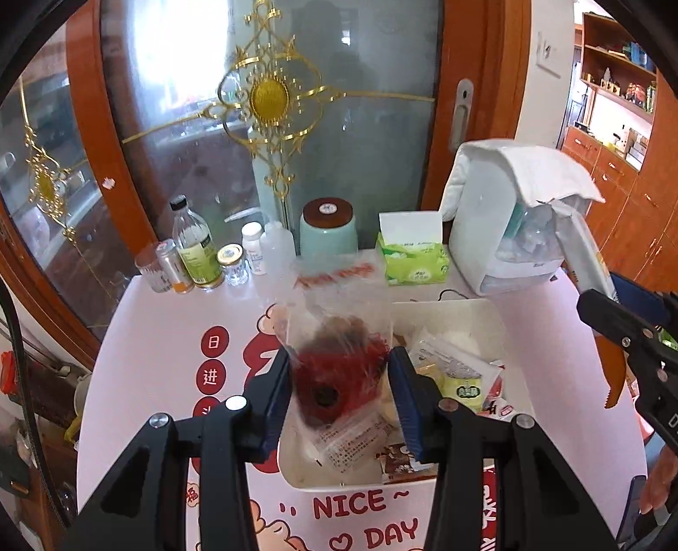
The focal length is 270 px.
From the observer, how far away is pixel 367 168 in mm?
493

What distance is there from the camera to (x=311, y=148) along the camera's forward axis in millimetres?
445

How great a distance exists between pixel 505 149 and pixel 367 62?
0.26 m

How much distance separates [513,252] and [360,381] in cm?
43.3

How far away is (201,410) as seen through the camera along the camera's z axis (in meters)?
0.33

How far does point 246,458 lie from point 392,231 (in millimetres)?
463

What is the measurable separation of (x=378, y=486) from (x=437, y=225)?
444 millimetres

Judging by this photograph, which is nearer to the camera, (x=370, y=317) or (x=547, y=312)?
(x=370, y=317)

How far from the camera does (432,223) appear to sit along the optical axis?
485 millimetres

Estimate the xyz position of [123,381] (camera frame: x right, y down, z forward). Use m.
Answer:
(-0.400, 0.192, 0.344)

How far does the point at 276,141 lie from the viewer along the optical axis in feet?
1.38

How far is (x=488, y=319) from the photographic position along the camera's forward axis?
14.69 inches

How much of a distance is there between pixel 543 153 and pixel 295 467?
580 millimetres

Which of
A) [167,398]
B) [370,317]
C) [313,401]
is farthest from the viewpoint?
[167,398]

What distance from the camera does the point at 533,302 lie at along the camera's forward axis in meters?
0.47

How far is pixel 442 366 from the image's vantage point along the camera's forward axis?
12.95 inches

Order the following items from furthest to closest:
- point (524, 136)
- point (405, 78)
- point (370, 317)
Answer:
point (524, 136)
point (405, 78)
point (370, 317)

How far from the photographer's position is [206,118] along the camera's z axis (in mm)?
361

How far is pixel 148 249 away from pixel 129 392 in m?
0.30

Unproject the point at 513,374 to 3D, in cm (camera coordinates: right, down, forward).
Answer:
(24.3, 13.6, 29.5)

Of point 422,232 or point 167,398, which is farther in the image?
point 422,232

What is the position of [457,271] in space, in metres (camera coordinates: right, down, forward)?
(0.254, -0.010, 0.530)

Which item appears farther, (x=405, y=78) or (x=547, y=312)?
(x=547, y=312)
